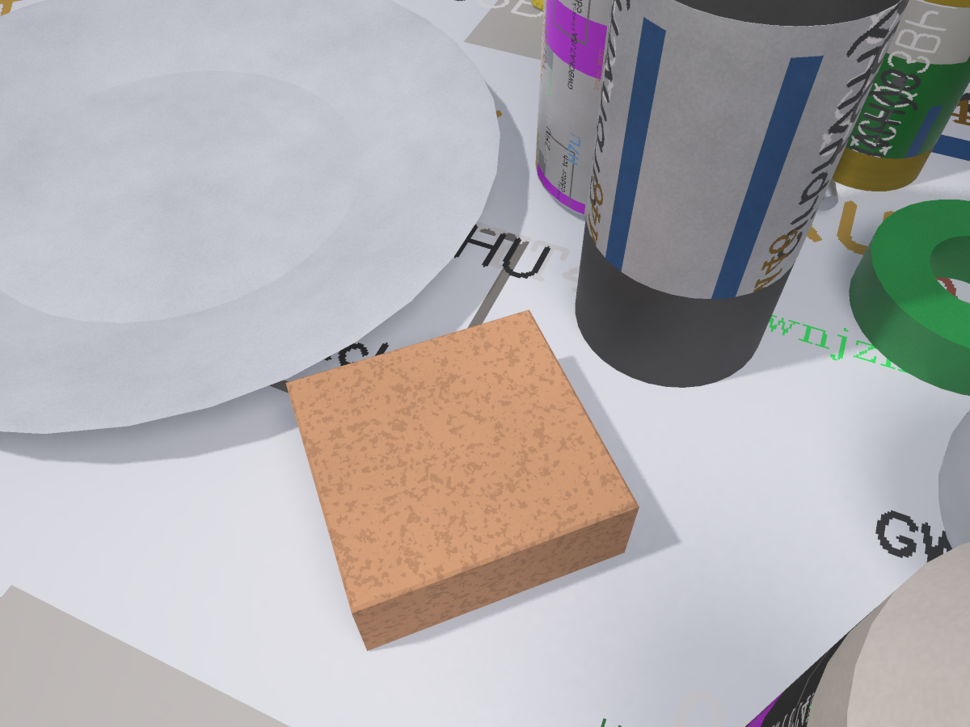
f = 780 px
> does the spot at pixel column 632, row 382 exceed 5 inches in distance from the camera
(A) No (B) Yes
(B) Yes
> Can you measure the box seen at column 457, row 475 to the spot at pixel column 536, row 412? Answer in inches.
1.0 inches
> If I'm looking through this camera, how far away is the box seen at column 457, row 475?
(A) 12.9 inches (B) 22.5 inches (C) 7.4 inches
(C) 7.4 inches
> Give me the depth of the spot at pixel column 536, row 412.
(A) 7.8 inches (B) 16.6 inches
(A) 7.8 inches
> Based on this photo, what's the distance between the spot at pixel column 464, row 503 and the spot at pixel column 766, row 260?
(A) 6.7 inches (B) 3.8 inches (C) 2.1 inches
(B) 3.8 inches
